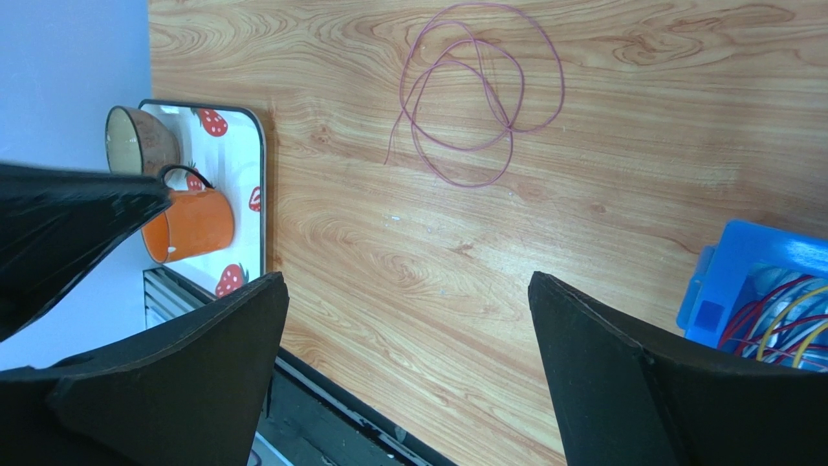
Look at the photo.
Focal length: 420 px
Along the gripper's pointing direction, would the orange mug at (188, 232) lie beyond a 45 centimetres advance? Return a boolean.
false
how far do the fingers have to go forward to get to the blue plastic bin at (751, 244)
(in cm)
0.6
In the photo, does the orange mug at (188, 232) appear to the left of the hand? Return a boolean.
true
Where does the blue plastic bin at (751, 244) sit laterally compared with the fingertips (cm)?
12.0 right
